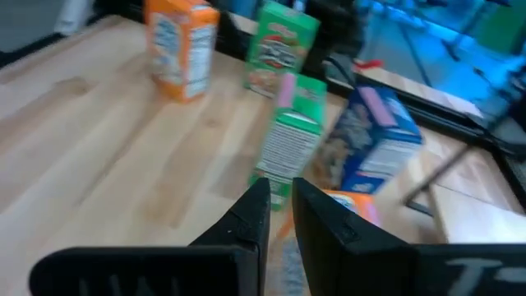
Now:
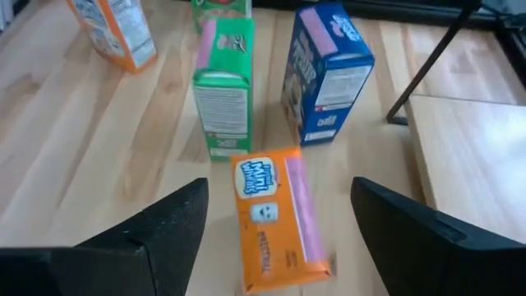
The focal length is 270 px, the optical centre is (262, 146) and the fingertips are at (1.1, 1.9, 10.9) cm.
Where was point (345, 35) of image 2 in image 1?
[400, 115]
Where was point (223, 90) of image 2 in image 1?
[298, 131]
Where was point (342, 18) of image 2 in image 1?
[397, 102]
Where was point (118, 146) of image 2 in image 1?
[151, 164]
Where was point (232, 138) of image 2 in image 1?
[277, 181]
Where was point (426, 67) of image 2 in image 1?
[445, 166]
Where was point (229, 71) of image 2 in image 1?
[307, 117]
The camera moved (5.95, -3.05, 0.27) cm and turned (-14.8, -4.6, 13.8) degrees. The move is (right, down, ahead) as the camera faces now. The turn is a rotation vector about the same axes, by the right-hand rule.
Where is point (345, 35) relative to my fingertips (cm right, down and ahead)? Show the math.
Match in image 1: (400, 115)
Lens distortion: small
Corrected for the turn = (400, 115) rotated by (14.8, 4.6, -13.8) degrees = (420, -3)
Parallax in x = 420 − 345 = 75 px
Pixels from centre = 420 − 262 = 158 px
Depth = (focal length × move right − pixels from centre × move ahead) ÷ parallax = (270 × 5.95 − 158 × 0.27) ÷ 75 = (1606.5 − 42.66) ÷ 75 = 1563.84 ÷ 75 = 20.9 cm
Right of the camera = (x − centre x) × depth ÷ focal length = (345 − 262) × 20.9 ÷ 270 = 6.4 cm
Down from the camera = (y − centre y) × depth ÷ focal length = (35 − 146) × 20.9 ÷ 270 = -8.6 cm
Offset = (right, down, depth) − fingertips = (6.4, -8.6, 20.9) − (1.1, 1.9, 10.9) = (5.3, -10.5, 10.0) cm
Between the fingers? no
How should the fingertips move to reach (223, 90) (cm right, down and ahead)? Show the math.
Match in image 1: (298, 131)
Lens distortion: small
Corrected for the turn = (298, 131) rotated by (14.8, 4.6, -13.8) degrees = (309, 47)
Parallax in x = 309 − 223 = 86 px
Pixels from centre = 309 − 262 = 47 px
Depth = (focal length × move right − pixels from centre × move ahead) ÷ parallax = (270 × 5.95 − 47 × 0.27) ÷ 86 = (1606.5 − 12.69) ÷ 86 = 1593.81 ÷ 86 = 18.5 cm
Right of the camera = (x − centre x) × depth ÷ focal length = (223 − 262) × 18.5 ÷ 270 = -2.7 cm
Down from the camera = (y − centre y) × depth ÷ focal length = (90 − 146) × 18.5 ÷ 270 = -3.8 cm
Offset = (right, down, depth) − fingertips = (-2.7, -3.8, 18.5) − (1.1, 1.9, 10.9) = (-3.8, -5.7, 7.6) cm
Between the fingers? no
